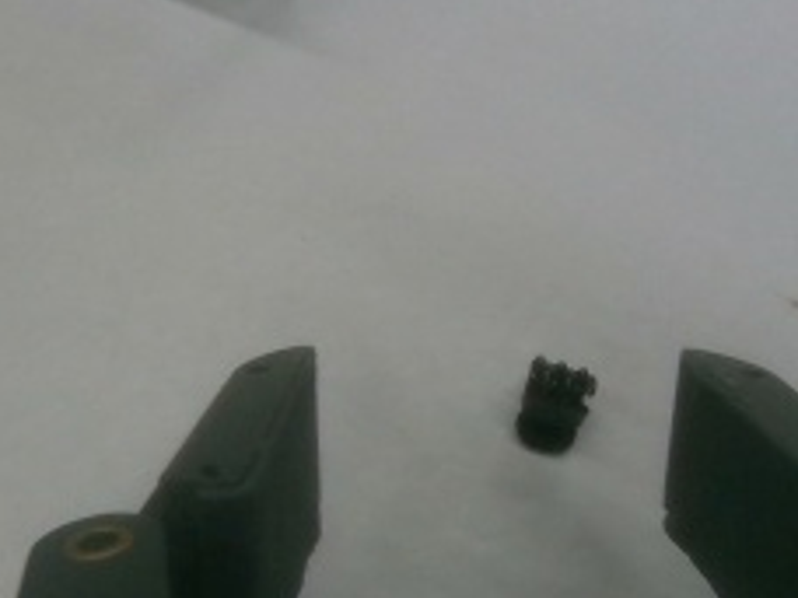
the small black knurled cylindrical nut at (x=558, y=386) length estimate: 0.6 in
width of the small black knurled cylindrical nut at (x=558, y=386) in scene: 0.4 in
